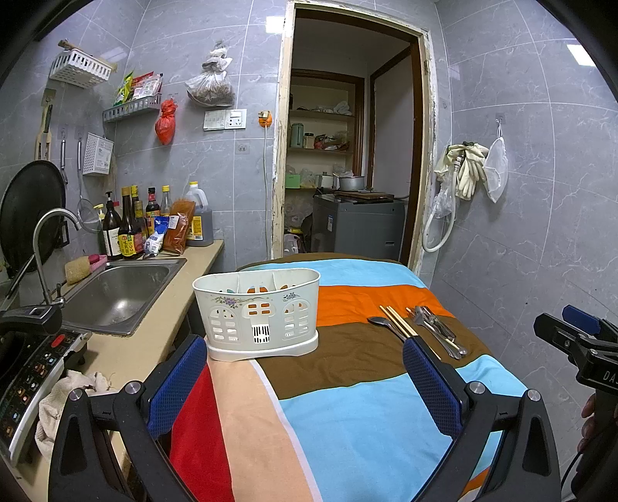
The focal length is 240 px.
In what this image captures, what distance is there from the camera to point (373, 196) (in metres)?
1.450

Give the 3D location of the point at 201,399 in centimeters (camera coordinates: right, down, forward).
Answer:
(-14.3, 17.8, 26.7)

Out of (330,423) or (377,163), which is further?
(377,163)

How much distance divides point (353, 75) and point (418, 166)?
60.10 inches

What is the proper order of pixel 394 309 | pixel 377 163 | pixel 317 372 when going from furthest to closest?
pixel 377 163
pixel 394 309
pixel 317 372

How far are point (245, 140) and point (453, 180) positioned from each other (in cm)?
89.3

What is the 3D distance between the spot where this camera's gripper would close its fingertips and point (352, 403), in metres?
0.211

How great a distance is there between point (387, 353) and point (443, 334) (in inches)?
5.35

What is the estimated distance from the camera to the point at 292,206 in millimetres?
2181

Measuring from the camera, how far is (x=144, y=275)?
0.686 meters

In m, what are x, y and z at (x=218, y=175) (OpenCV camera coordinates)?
(-0.349, -0.378, 0.859)

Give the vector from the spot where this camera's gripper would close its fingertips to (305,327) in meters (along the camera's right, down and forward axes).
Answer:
(0.000, 0.056, 0.233)

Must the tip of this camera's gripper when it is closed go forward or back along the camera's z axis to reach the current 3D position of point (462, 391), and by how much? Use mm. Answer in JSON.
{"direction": "back", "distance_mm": 69}

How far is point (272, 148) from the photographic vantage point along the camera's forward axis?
857 mm

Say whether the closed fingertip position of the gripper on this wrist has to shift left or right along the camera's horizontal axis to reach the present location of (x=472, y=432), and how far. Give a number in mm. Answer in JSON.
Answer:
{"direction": "right", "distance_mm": 48}

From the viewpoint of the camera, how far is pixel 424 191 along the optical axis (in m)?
1.034

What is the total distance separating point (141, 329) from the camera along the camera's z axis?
0.379m

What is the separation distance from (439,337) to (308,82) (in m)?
2.415

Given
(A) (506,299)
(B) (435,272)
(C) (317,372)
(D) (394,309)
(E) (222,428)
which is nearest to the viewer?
(E) (222,428)

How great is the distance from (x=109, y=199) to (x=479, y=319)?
158.7 cm

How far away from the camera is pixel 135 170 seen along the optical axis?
768 mm

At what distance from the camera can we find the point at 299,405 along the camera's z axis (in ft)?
0.899

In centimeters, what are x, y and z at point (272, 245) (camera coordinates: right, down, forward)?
(-14.1, -10.4, 101.4)

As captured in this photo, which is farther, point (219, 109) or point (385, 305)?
point (219, 109)

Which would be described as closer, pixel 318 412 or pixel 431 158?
pixel 318 412

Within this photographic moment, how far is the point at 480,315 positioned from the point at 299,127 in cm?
208.8

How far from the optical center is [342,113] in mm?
1911
